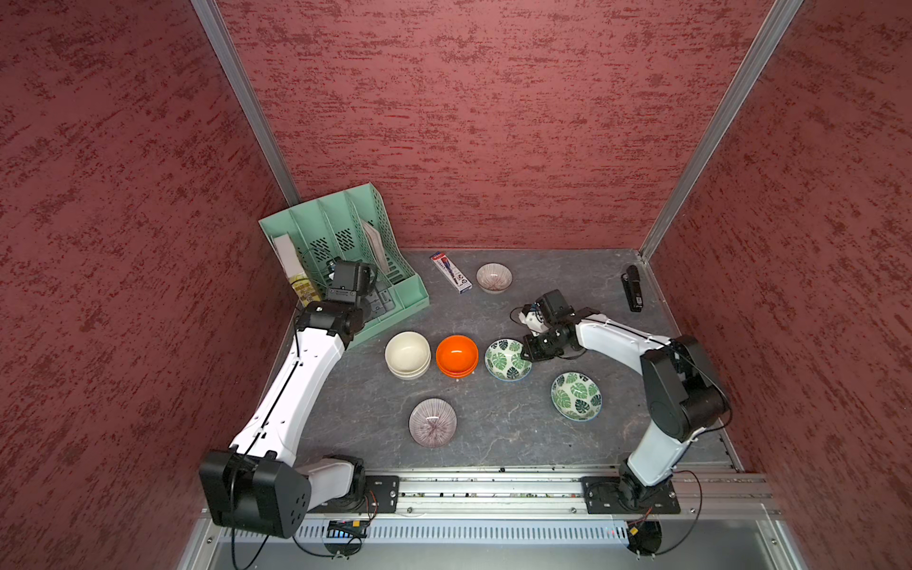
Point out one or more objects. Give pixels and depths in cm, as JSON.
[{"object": "cream bowl", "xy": [408, 353], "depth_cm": 92.7}, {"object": "orange bowl", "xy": [456, 356], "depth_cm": 92.8}, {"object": "black stapler", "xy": [631, 281], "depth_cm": 113.3}, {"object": "striped bowl front", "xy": [432, 422], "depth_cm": 84.3}]
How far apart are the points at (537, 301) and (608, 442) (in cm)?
38.4
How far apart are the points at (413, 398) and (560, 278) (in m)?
0.617
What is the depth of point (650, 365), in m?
0.493
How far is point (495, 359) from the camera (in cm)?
94.9
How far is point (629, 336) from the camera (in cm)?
57.7
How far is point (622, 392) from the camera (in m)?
0.915
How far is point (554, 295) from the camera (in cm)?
79.0
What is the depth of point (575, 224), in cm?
118.8
